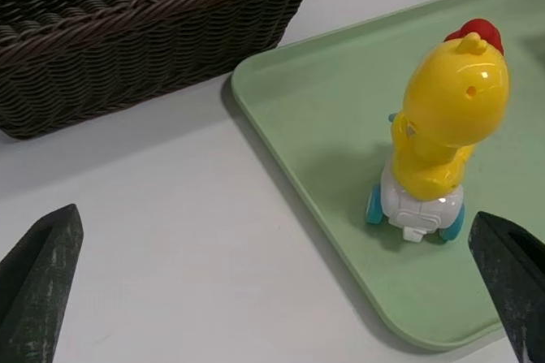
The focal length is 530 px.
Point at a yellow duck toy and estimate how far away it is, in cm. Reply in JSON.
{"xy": [456, 94], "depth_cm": 24.9}
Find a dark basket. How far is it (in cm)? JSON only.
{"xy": [59, 32], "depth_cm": 29.2}
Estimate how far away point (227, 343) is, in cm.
29.6
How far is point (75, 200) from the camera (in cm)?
35.4
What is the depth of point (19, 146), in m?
0.382
